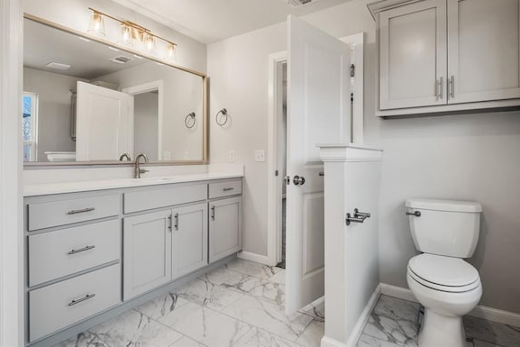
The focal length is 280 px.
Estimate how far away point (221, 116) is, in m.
3.11
